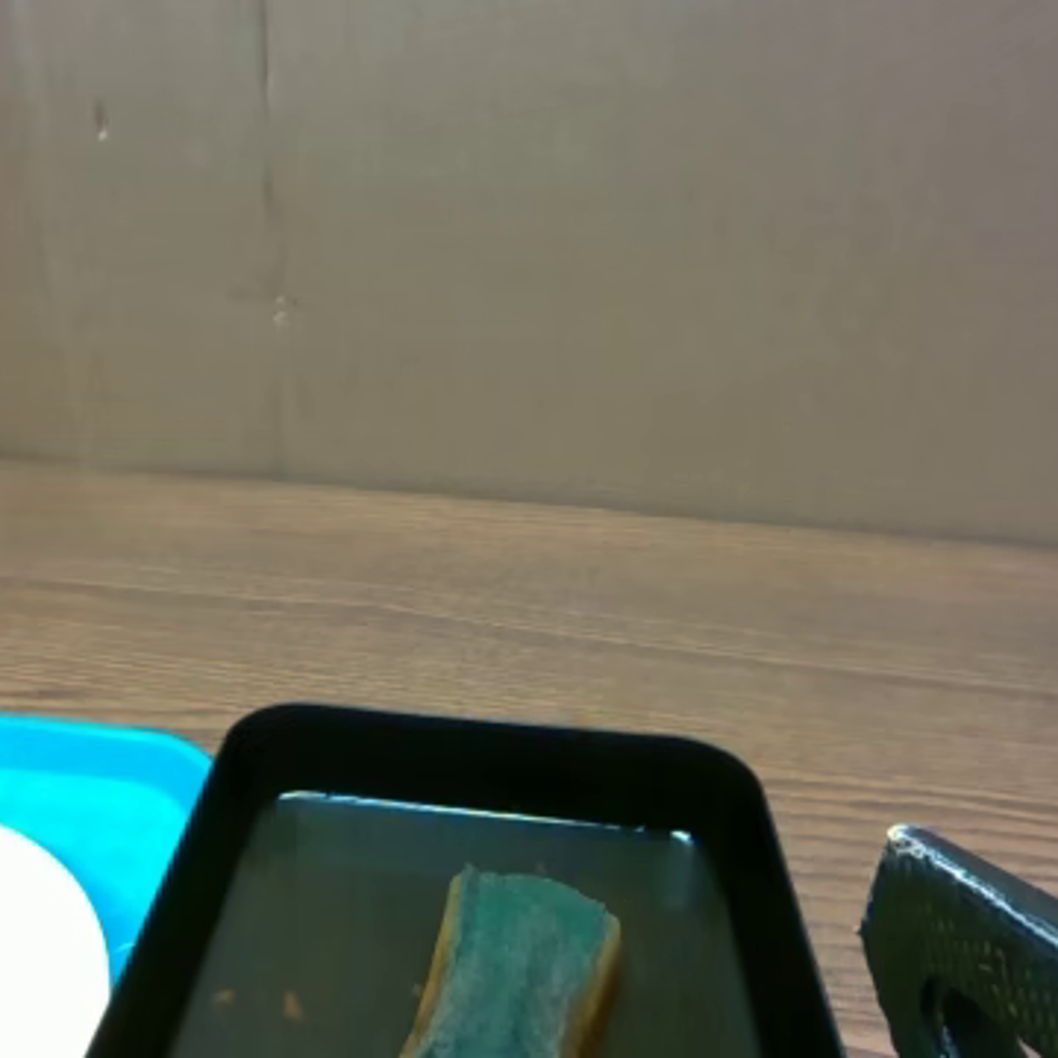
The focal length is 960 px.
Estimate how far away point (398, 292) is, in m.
0.584
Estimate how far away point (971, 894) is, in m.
0.078
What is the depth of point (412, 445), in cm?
62.8
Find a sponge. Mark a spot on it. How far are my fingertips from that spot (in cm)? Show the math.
Where the fingertips would meet: at (403, 875), depth ~ 9.5 cm
Sponge: at (521, 974), depth ~ 26.7 cm
Ahead = object depth - fingertip depth = 26.7 - 9.5 = 17.2 cm
Right of the fingertips ~ 3.3 cm
Down from the fingertips ~ 9.1 cm
Total distance = sqrt(ahead**2 + right**2 + down**2) = sqrt(17.2**2 + 3.3**2 + 9.1**2) = 19.7 cm
